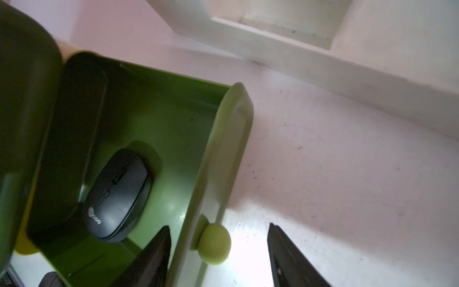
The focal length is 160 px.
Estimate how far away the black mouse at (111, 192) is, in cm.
17.7
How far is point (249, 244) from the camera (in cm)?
14.2
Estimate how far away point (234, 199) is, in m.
0.148
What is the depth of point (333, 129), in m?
0.122
